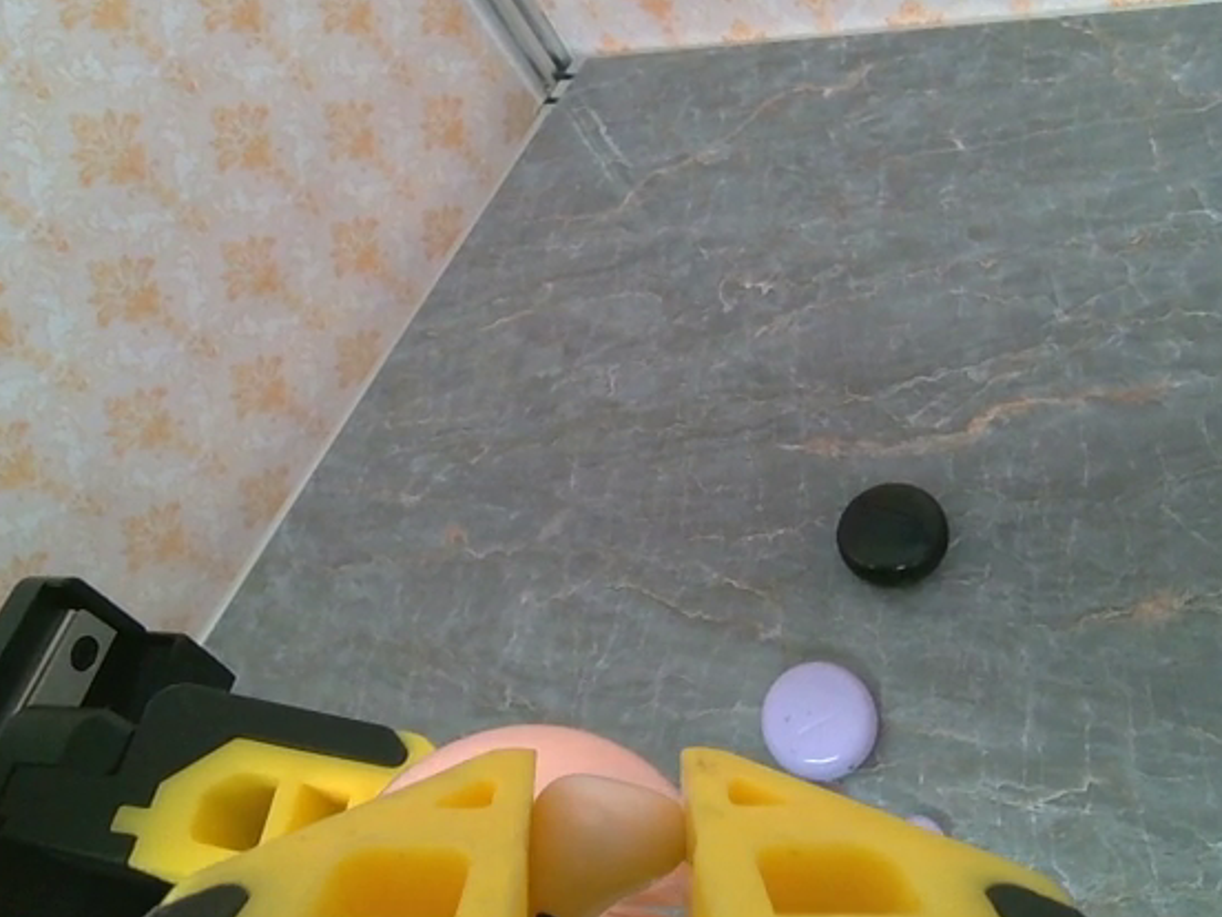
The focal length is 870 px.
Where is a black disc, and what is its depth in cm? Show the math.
Location: (895, 537)
Endpoints: (835, 534), (948, 534)
Apparent size = 948 − 835 = 113 px
Real size ≈ 4.9 cm
Depth = focal length × real size / apparent size = 870 × 4.9 / 113 = 37.7 cm
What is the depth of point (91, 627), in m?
0.149
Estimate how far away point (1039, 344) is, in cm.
41.6
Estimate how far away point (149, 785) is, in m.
0.122
